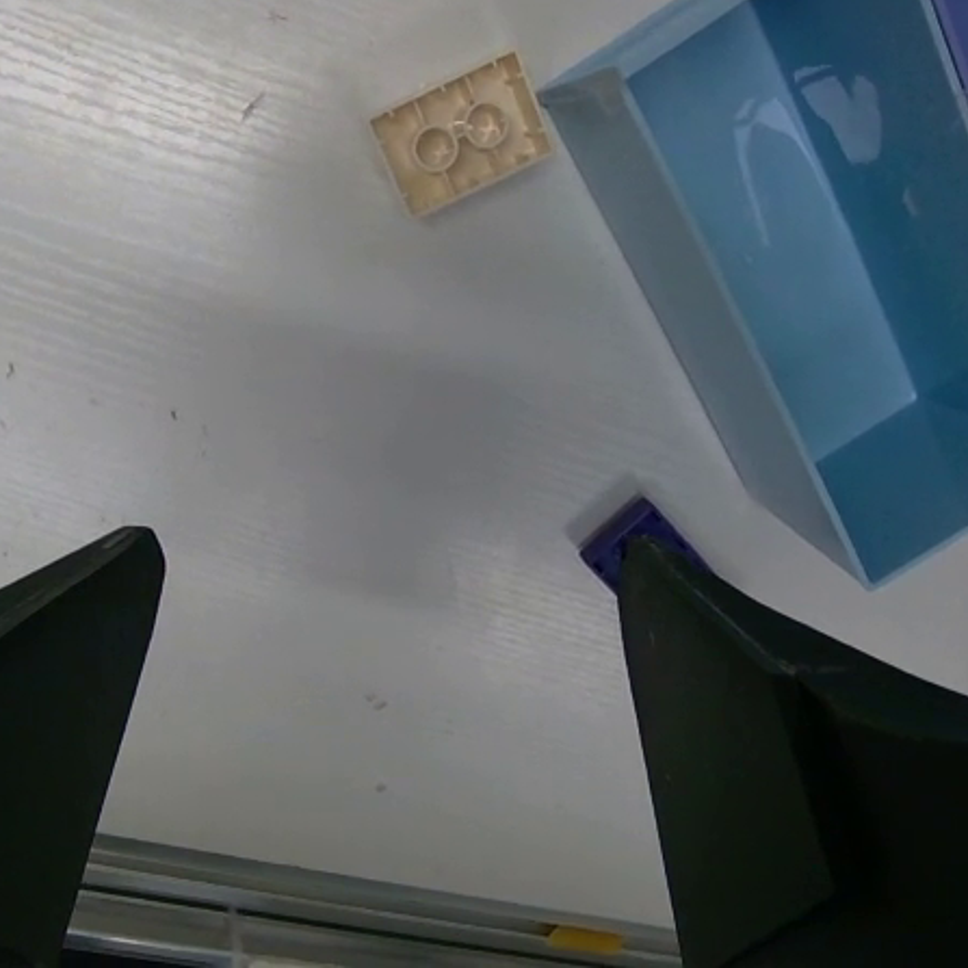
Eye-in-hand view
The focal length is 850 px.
Operator: To lose sight of the end light-blue tray @ (772, 144) as quickly as possible by panning, which way should the camera go, left or right?
Options: right | left
Robot: left
Operator: Rotate the picture 90 degrees clockwise: which edge, top or bottom, is the end light-blue tray @ (772, 144) now closer to?
Options: bottom | top
Robot: bottom
